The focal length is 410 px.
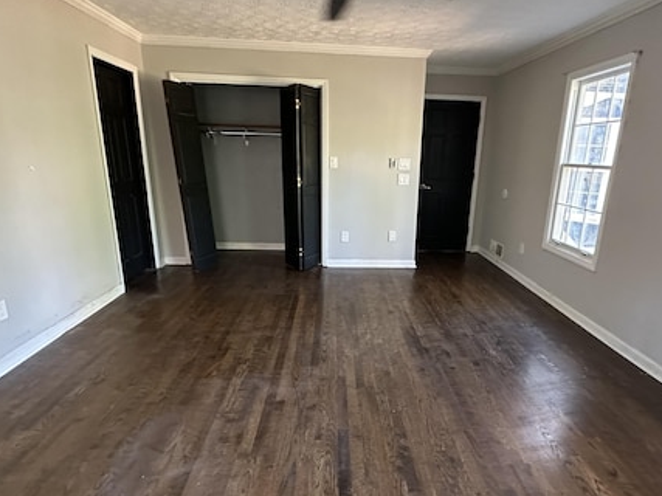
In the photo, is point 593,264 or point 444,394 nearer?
point 444,394

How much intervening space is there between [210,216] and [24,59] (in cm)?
252

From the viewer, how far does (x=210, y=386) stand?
2559 mm

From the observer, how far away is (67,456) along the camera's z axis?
6.56ft

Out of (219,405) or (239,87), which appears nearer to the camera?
(219,405)

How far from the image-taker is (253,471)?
186 cm

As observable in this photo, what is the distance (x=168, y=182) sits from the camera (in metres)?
4.97

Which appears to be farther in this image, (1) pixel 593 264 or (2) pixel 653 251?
(1) pixel 593 264

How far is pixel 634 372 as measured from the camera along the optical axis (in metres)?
2.64

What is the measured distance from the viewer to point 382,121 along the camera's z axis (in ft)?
15.7

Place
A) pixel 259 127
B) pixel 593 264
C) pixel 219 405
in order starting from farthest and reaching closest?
1. pixel 259 127
2. pixel 593 264
3. pixel 219 405

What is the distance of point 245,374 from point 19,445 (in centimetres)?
114

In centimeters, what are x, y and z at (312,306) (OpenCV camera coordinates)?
(-16, 55, 387)

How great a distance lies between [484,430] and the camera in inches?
82.5

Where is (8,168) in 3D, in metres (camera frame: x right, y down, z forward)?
(-2.02, -0.50, 2.81)

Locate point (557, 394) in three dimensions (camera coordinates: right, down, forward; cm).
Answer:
(139, 90, 240)

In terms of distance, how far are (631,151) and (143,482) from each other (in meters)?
3.66

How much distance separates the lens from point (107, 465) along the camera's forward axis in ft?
6.32

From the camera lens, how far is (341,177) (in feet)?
16.2

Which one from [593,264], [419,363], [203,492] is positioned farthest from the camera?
[593,264]

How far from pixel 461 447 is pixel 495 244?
390 centimetres

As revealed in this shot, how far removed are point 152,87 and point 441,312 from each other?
3.88 meters

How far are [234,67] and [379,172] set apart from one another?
1.94m
